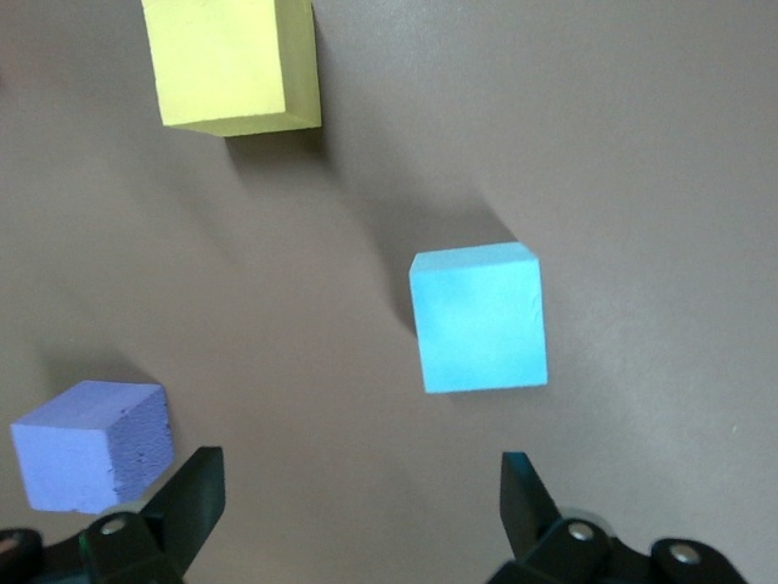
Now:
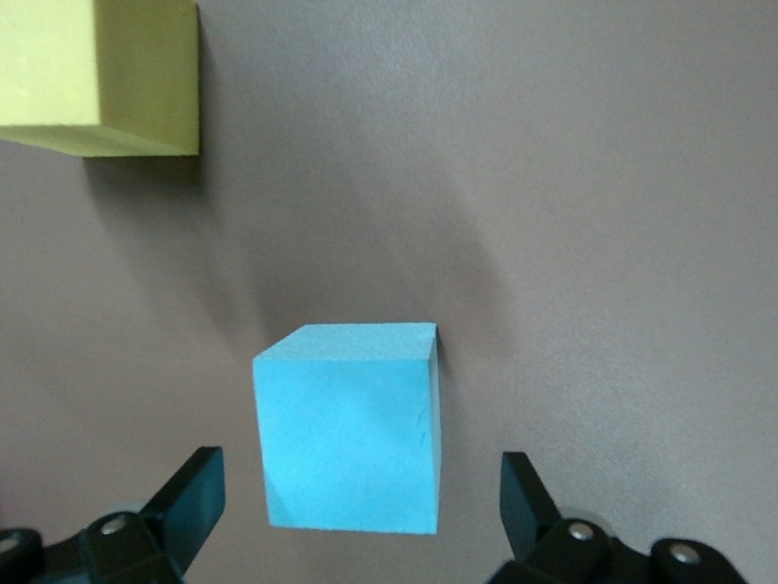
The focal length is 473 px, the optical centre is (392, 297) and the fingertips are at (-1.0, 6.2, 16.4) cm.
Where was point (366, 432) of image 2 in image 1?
[495, 316]
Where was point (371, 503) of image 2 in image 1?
[499, 367]
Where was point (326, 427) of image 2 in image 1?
[465, 316]
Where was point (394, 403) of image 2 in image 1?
[514, 294]
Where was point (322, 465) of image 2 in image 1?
[463, 343]
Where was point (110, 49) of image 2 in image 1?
[285, 53]
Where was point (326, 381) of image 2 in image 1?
[464, 283]
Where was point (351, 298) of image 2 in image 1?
[452, 230]
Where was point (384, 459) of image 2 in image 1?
[508, 334]
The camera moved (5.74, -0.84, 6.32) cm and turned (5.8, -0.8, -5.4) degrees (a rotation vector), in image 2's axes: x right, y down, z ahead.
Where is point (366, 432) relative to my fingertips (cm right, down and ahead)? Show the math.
Match in image 1: (495, 316)
Lens distortion: small
With the camera's turn undone = (495, 316) rotated by (-5.8, 0.8, 5.4) degrees = (498, 374)
Parallax in x = 498 − 366 = 132 px
Pixels from centre = 498 − 392 = 106 px
Depth = (focal length × move right − pixels from centre × move ahead) ÷ parallax = (473 × 5.74 − 106 × 6.32) ÷ 132 = (2715.02 − 669.92) ÷ 132 = 2045.1 ÷ 132 = 15.5 cm
Right of the camera = (x − centre x) × depth ÷ focal length = (366 − 392) × 15.5 ÷ 473 = -0.9 cm
Down from the camera = (y − centre y) × depth ÷ focal length = (432 − 297) × 15.5 ÷ 473 = 4.4 cm
Offset = (right, down, depth) − fingertips = (-0.9, 4.4, 15.5) − (-1.0, 6.2, 16.4) = (0.1, -1.8, -0.9) cm
Is that point where the fingertips would close? no
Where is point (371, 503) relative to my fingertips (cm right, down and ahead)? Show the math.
Match in image 1: (499, 367)
Lens distortion: small
With the camera's turn undone = (499, 367) rotated by (-5.8, 0.8, 5.4) degrees = (499, 428)
Parallax in x = 499 − 371 = 128 px
Pixels from centre = 499 − 392 = 107 px
Depth = (focal length × move right − pixels from centre × move ahead) ÷ parallax = (473 × 5.74 − 107 × 6.32) ÷ 128 = (2715.02 − 676.24) ÷ 128 = 2038.78 ÷ 128 = 15.9 cm
Right of the camera = (x − centre x) × depth ÷ focal length = (371 − 392) × 15.9 ÷ 473 = -0.7 cm
Down from the camera = (y − centre y) × depth ÷ focal length = (503 − 297) × 15.9 ÷ 473 = 6.9 cm
Offset = (right, down, depth) − fingertips = (-0.7, 6.9, 15.9) − (-1.0, 6.2, 16.4) = (0.3, 0.7, -0.5) cm
Is that point where the fingertips would close? yes
